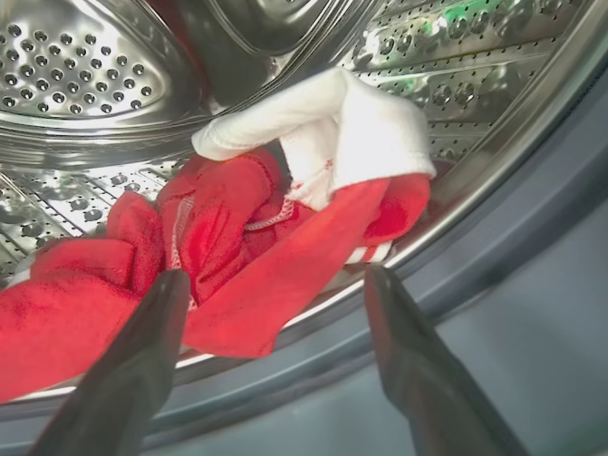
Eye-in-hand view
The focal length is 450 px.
* **Distance (the point at (271, 428), the point at (188, 412)) (metres):** 0.040
* **the point at (185, 451) camera range (metres):** 0.189
* **the point at (305, 380) depth from viewpoint (metres):** 0.189
* **camera-to-point at (271, 428) distance (metres):** 0.185
* **the point at (188, 412) depth from viewpoint (metres):** 0.198
